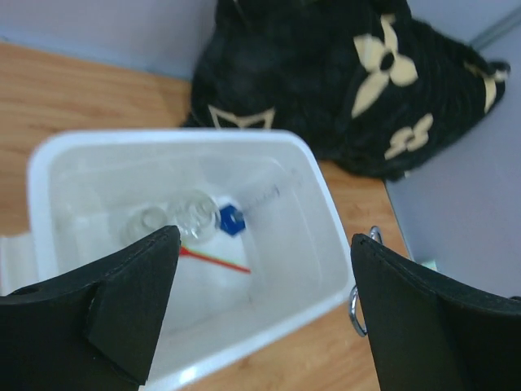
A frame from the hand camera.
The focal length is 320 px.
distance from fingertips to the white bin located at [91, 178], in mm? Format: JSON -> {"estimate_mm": 262}
